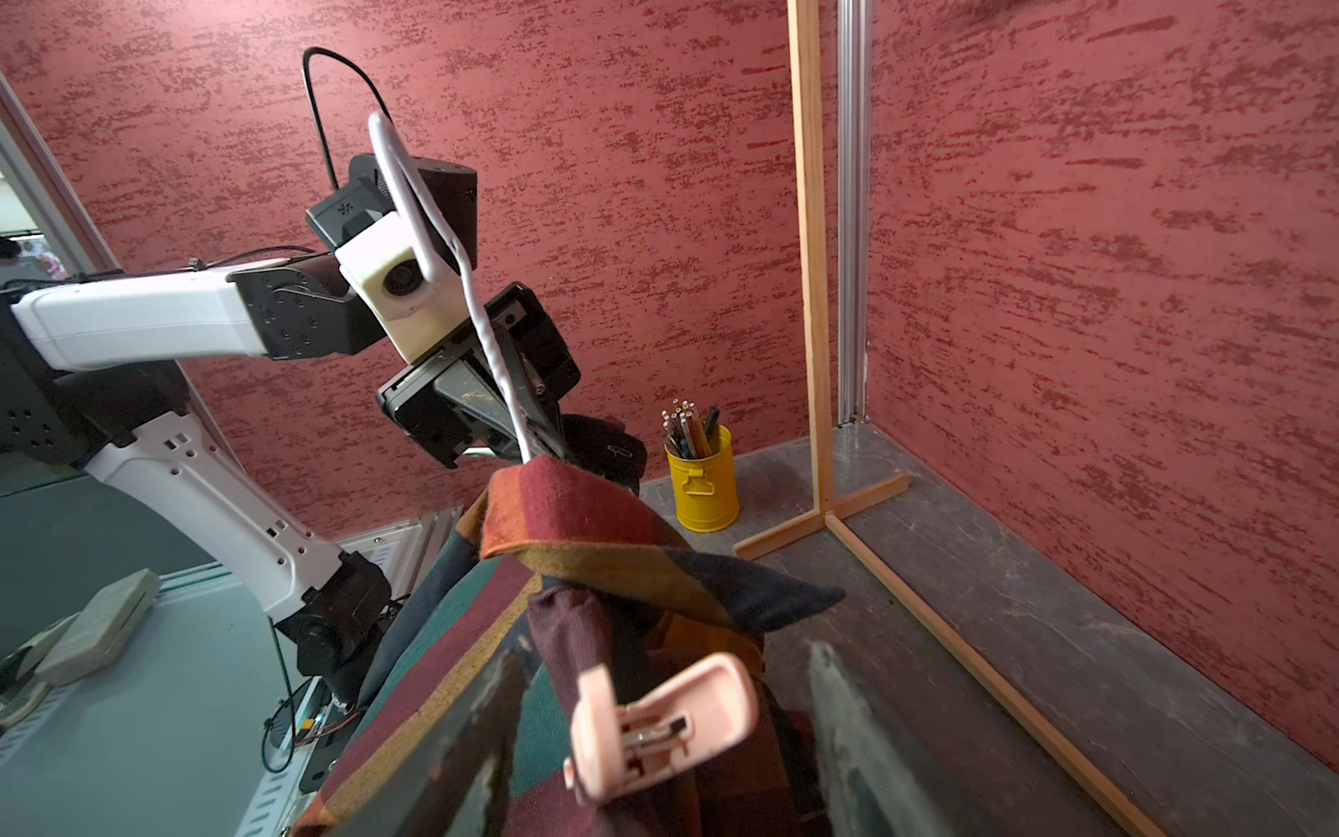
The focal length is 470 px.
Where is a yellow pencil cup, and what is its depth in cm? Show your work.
Position in the image: (704, 478)
Edges: (673, 486), (734, 475)
Apparent size = sqrt((734 - 673)^2 + (486 - 475)^2) = 62 px
True size ≈ 8.5 cm
Distance = focal length * true size / apparent size = 470 * 8.5 / 62 = 64.4 cm
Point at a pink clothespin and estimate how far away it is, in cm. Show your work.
Position in the image: (657, 748)
Edges: (571, 746), (750, 678)
Apparent size = sqrt((750 - 571)^2 + (746 - 678)^2) = 191 px
True size ≈ 3.5 cm
Distance = focal length * true size / apparent size = 470 * 3.5 / 191 = 8.6 cm
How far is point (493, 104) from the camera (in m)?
0.608
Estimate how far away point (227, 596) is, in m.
0.717
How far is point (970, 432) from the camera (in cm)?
62.2
